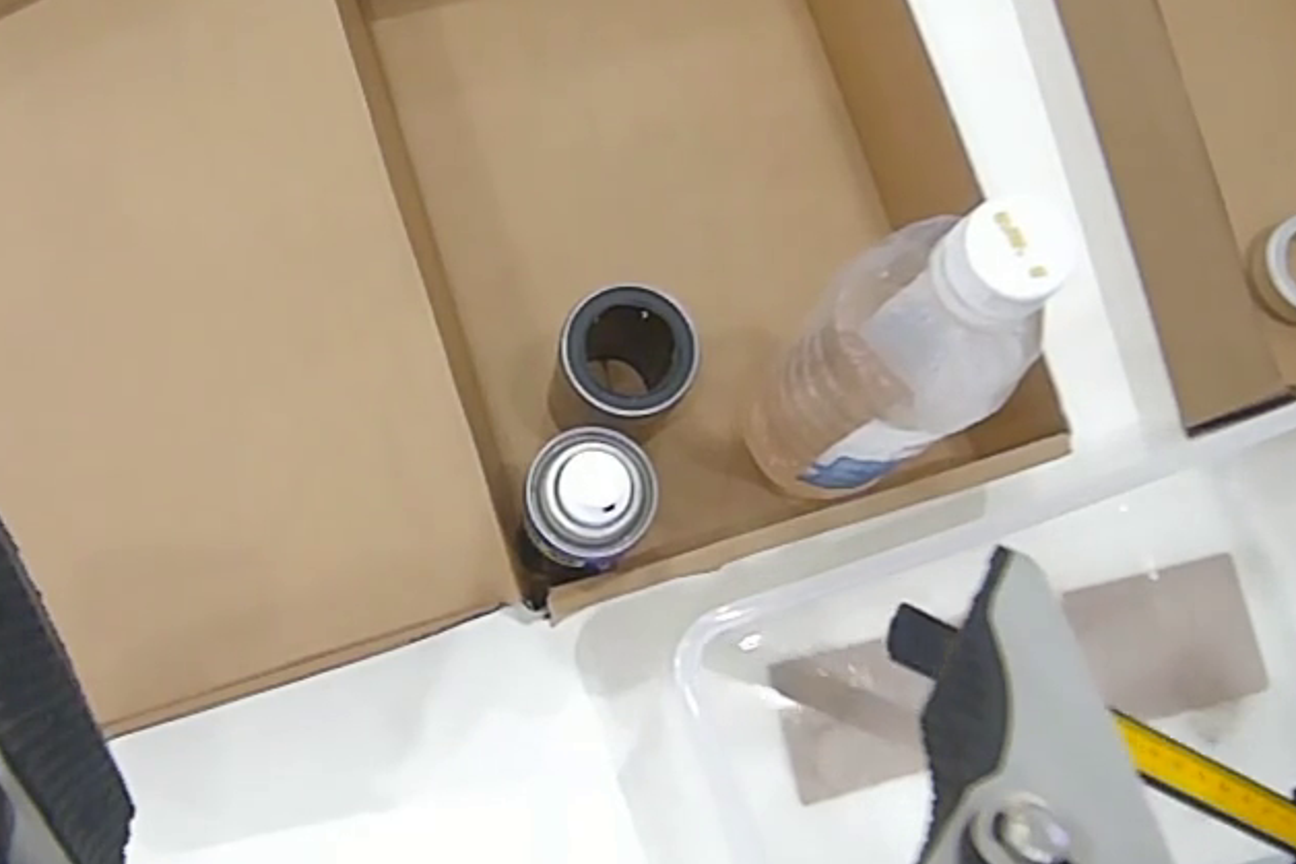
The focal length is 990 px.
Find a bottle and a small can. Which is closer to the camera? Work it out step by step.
Bottle: pixel (925, 333), depth ≈ 27.8 cm
Small can: pixel (587, 508), depth ≈ 32.1 cm
Comparison: 27.8 < 32.1
Answer: bottle
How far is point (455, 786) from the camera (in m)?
0.408
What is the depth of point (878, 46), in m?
0.416
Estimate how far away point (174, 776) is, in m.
0.405
